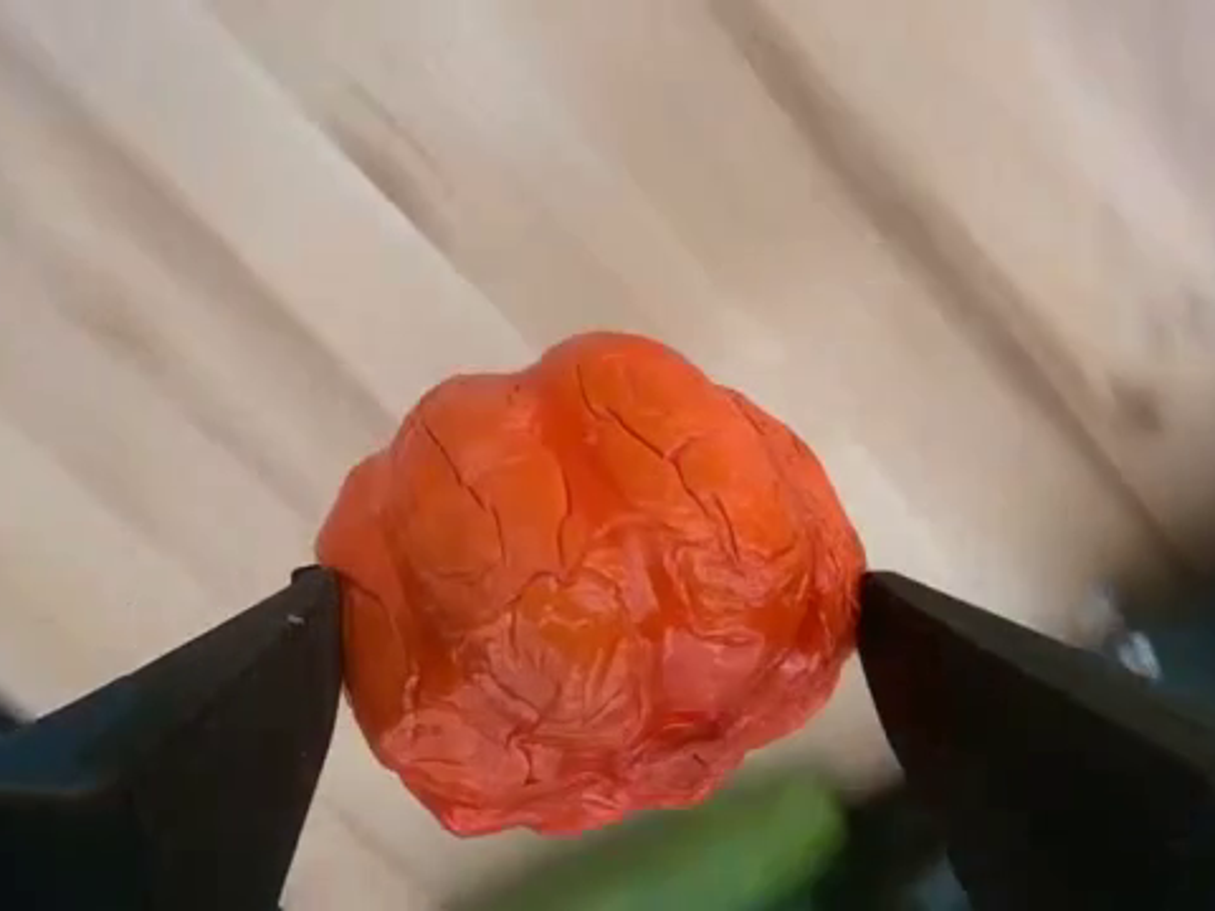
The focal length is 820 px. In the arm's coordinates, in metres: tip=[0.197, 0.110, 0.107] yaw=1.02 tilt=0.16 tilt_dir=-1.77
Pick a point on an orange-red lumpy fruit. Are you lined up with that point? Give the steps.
Orange-red lumpy fruit: at (593, 583)
Going straight down, the gripper lands at: (611, 597)
Gap right in the image ≈ -0.001 m
Gap up in the image ≈ 0.010 m
Image right, in the arm's axes = (cos(yaw), sin(yaw)) = (cos(1.02), sin(1.02)) = (0.523, 0.852)
Image up, in the arm's axes = (-sin(yaw), cos(yaw)) = (-0.852, 0.523)
Move = gap right × image right + gap up × image up = -0.001 × (0.523, 0.852) + 0.010 × (-0.852, 0.523) = (-0.009, 0.004) m
Target = tip + move = (0.197, 0.110) + (-0.009, 0.004) = (0.188, 0.114) m
Distance to move = √((-0.009)² + 0.004²) = 0.010 m
Lined up (within 0.02 m)? 0.010 < 0.02, so yes
